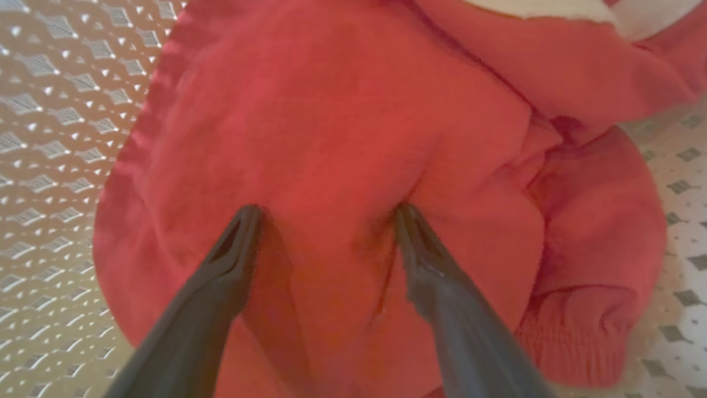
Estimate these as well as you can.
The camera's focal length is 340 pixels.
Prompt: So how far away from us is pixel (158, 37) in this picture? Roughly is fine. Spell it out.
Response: eleven centimetres

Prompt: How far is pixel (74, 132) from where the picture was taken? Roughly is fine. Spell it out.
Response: ten centimetres

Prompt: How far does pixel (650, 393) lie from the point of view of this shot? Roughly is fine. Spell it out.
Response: eleven centimetres

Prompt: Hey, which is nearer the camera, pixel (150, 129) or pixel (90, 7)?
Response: pixel (90, 7)

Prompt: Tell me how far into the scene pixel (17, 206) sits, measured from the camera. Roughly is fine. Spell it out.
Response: ten centimetres

